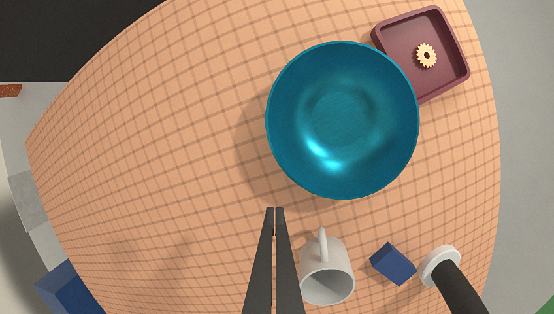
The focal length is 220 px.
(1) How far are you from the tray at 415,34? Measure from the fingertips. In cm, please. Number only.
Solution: 30.6
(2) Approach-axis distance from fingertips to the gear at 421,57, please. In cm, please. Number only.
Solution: 19.2
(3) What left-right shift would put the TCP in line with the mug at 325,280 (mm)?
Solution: 78 right
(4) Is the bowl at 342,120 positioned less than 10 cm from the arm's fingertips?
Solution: no
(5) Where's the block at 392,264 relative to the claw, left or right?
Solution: right
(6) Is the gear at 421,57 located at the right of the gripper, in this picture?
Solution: yes
